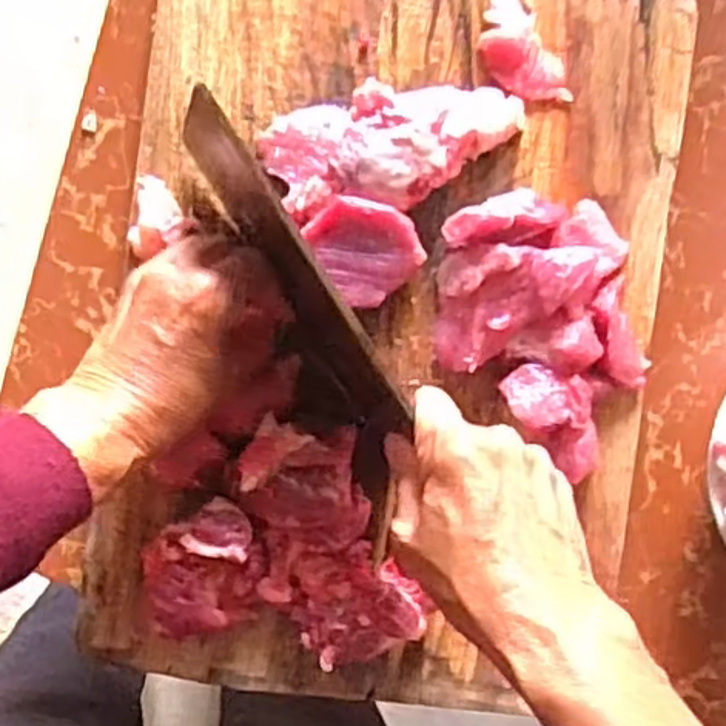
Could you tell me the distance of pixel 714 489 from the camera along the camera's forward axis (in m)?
0.460

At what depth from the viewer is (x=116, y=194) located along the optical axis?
468 mm

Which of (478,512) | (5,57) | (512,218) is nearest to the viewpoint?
(478,512)

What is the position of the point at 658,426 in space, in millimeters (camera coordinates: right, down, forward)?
(163, 35, 503)

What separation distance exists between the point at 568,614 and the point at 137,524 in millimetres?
229

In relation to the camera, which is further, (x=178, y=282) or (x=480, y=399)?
(x=480, y=399)

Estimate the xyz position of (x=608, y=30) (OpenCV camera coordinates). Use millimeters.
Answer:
(127, -172, 473)

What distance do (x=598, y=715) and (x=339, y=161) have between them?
0.271 m

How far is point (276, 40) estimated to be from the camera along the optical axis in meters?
0.455

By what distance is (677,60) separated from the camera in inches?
18.79

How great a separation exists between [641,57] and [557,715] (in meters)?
0.334

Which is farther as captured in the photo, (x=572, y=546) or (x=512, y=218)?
(x=512, y=218)

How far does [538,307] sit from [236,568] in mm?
196

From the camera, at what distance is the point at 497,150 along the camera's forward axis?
0.467m

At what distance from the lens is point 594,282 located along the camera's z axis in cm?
45.9

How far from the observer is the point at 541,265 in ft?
1.449

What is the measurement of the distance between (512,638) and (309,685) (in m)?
0.178

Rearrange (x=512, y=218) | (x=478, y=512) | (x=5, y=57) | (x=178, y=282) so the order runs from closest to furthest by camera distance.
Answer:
1. (x=478, y=512)
2. (x=178, y=282)
3. (x=512, y=218)
4. (x=5, y=57)

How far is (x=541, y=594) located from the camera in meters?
0.330

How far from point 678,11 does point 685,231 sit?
0.376ft

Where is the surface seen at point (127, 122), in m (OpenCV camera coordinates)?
(-0.122, -0.124, 0.468)

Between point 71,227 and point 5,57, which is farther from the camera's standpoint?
point 5,57

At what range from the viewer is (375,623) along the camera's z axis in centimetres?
43.1
